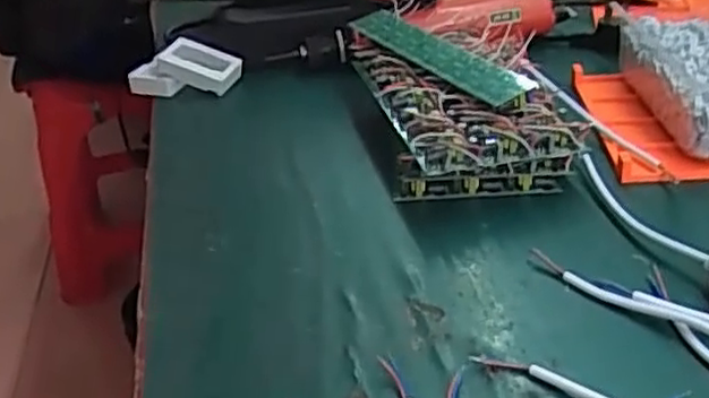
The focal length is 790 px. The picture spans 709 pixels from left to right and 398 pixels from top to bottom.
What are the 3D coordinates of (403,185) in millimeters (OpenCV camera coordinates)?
(32, -8, 509)

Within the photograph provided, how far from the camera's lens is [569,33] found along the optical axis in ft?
2.434

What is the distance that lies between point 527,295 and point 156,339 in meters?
0.196

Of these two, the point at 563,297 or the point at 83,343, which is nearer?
the point at 563,297

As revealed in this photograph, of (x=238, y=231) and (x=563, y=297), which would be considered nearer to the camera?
(x=563, y=297)

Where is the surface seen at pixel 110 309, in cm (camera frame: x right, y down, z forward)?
(-48.5, 22.1, 163.0)

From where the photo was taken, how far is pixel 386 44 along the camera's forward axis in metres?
0.613

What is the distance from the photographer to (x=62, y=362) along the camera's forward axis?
1674 mm

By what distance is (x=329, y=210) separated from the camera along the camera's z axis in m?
0.510

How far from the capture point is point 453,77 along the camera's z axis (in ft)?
1.790

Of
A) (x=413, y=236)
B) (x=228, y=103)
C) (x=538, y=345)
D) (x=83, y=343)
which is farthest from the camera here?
(x=83, y=343)

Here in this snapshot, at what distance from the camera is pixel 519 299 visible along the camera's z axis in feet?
1.367

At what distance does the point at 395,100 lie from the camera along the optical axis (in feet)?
1.825

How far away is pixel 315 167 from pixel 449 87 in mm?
109

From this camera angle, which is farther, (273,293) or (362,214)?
(362,214)

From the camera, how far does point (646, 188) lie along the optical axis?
50.7 centimetres

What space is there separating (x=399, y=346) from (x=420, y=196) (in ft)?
0.463

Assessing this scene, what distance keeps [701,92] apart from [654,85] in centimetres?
10.7

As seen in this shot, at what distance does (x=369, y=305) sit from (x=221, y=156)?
0.222 m

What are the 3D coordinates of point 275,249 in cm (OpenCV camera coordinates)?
(-4.7, 3.0, 47.8)

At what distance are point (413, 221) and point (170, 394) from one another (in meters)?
0.185

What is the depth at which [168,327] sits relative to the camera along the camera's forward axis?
0.428 meters

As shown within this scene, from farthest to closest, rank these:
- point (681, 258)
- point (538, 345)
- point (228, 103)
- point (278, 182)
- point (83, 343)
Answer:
point (83, 343) > point (228, 103) > point (278, 182) > point (681, 258) > point (538, 345)
